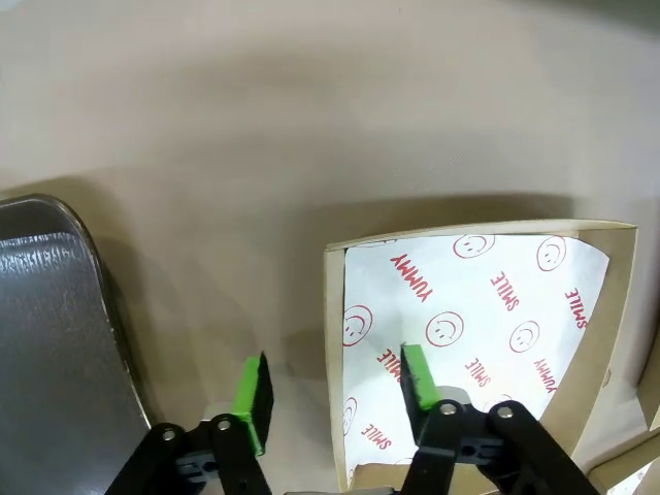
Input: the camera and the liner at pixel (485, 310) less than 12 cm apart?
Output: no
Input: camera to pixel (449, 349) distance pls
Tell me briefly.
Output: Somewhere near 16.1 cm.
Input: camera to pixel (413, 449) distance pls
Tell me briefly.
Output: Approximately 17.8 cm.
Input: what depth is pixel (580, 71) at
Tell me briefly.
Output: The camera is 12.6 cm from pixel (580, 71).
